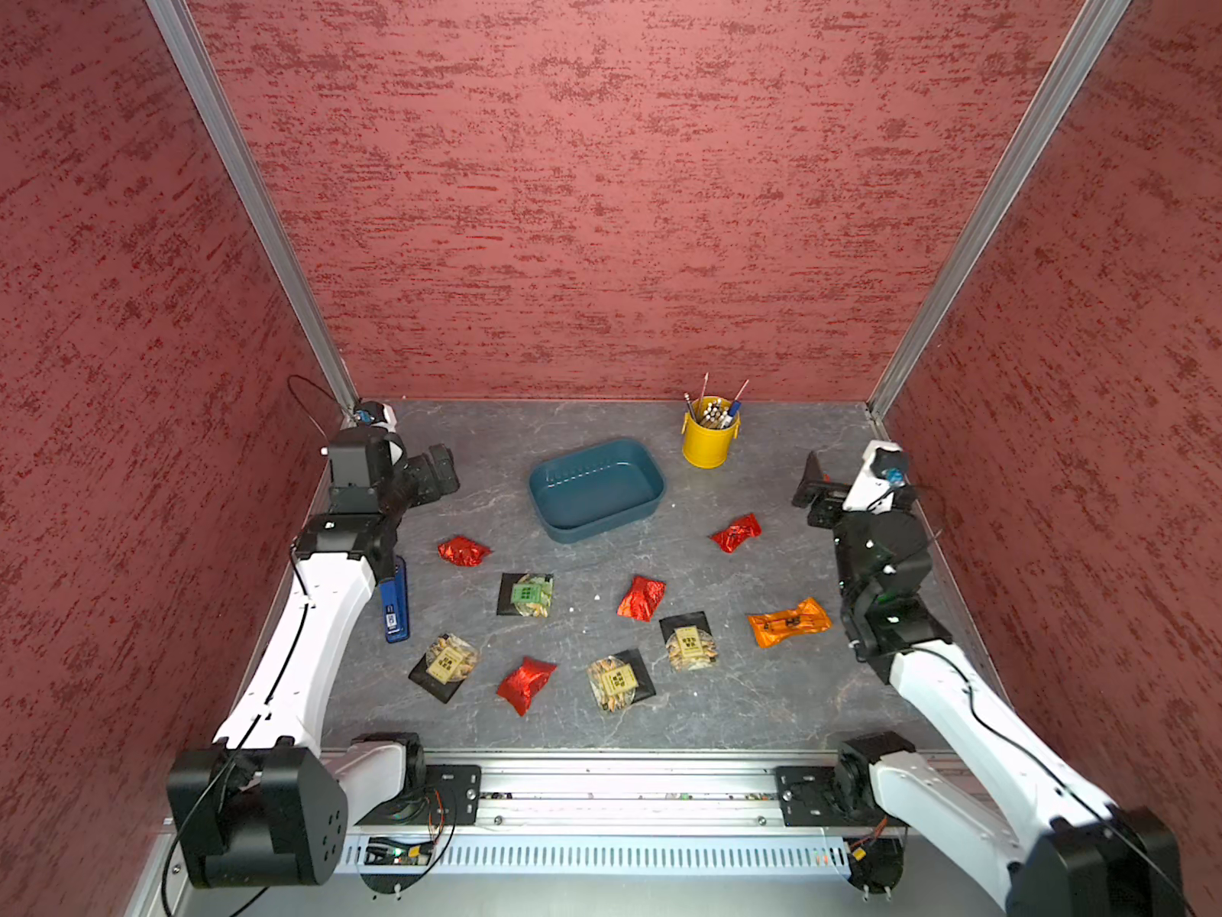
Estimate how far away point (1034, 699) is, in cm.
84.3
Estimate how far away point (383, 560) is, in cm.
59.0
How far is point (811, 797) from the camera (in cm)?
75.0
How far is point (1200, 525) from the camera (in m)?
0.612
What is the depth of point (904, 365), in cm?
116.7
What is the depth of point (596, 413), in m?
1.221
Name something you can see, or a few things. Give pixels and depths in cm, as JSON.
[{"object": "clear tea bag", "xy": [690, 644], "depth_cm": 88.9}, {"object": "orange foil tea bag", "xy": [767, 629], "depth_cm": 88.3}, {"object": "clear tea bag", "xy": [613, 683], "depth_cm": 85.1}]
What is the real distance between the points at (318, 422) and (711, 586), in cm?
85.4
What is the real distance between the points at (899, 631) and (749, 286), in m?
0.683
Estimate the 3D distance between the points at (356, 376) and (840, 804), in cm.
116.1
